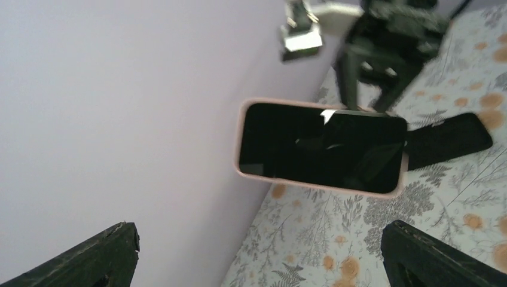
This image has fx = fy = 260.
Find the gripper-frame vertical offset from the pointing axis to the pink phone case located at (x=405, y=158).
You'd move 0.036 m down.
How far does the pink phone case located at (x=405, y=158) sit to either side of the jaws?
0.129 m right or so.
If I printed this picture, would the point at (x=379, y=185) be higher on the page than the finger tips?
Yes.
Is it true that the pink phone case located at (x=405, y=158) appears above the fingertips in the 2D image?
Yes.
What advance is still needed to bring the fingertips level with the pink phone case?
That'd be 0.128 m.
